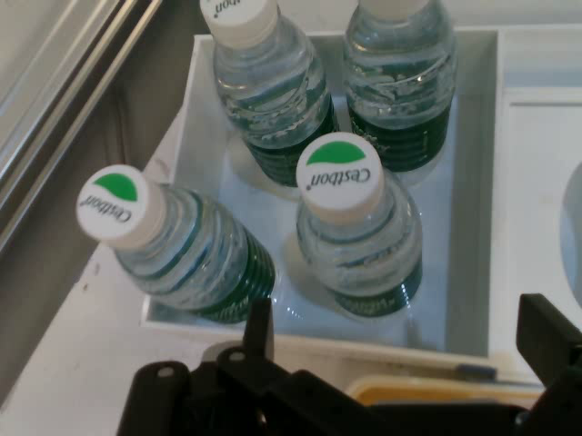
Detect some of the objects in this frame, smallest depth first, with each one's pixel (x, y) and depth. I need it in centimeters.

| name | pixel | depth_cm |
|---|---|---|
| clear plastic water bottle | [359, 232] | 22.5 |
| clear plastic water bottle | [182, 248] | 24.9 |
| clear plastic water bottle | [401, 56] | 26.1 |
| clear plastic water bottle | [271, 83] | 27.2 |
| white plastic tray | [491, 208] | 30.1 |

